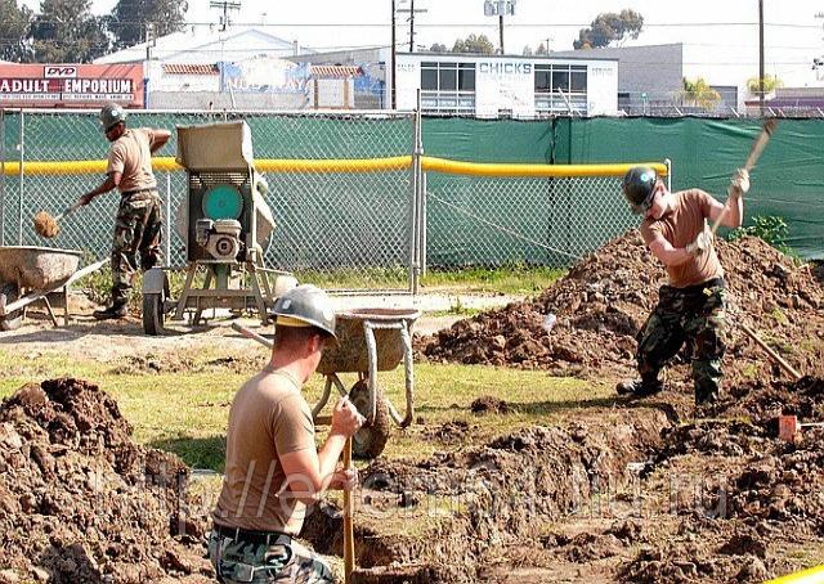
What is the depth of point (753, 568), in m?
6.994
